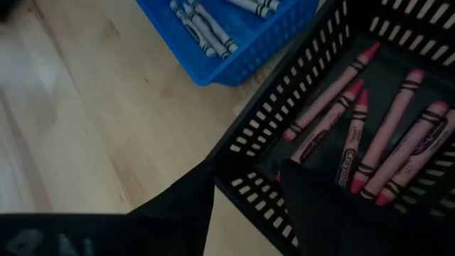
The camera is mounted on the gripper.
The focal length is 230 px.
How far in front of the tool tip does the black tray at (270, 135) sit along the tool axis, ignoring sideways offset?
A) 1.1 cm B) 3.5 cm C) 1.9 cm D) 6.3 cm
D

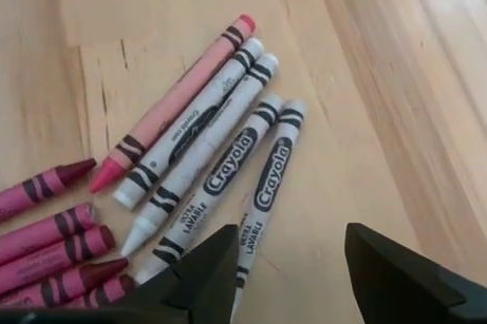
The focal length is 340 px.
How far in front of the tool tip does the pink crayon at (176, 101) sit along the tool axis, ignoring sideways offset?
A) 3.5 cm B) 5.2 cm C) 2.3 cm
A

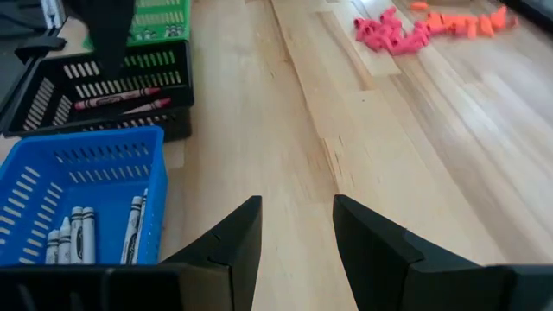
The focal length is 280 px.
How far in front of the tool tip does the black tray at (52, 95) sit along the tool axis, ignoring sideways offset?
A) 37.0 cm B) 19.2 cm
B

